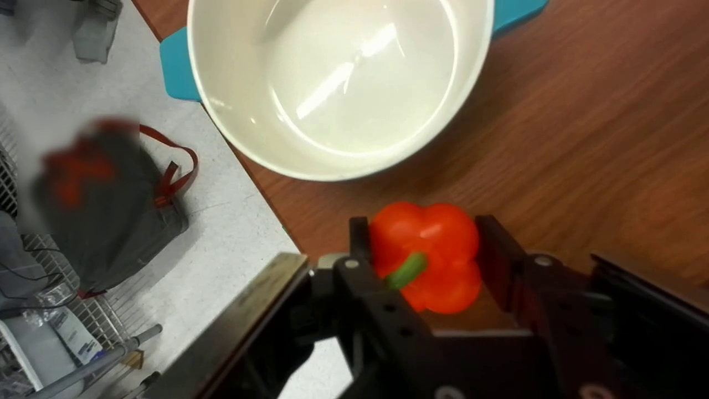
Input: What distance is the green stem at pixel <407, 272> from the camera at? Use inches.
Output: In camera coordinates, the green stem at pixel <407, 272> has a depth of 6 inches.
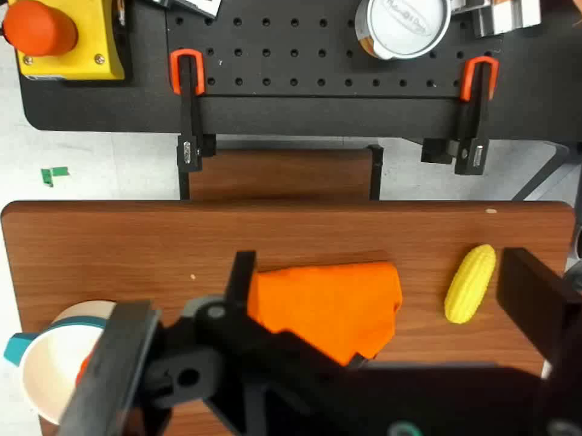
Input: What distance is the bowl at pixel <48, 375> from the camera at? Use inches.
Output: In camera coordinates, the bowl at pixel <48, 375> has a depth of 19 inches.
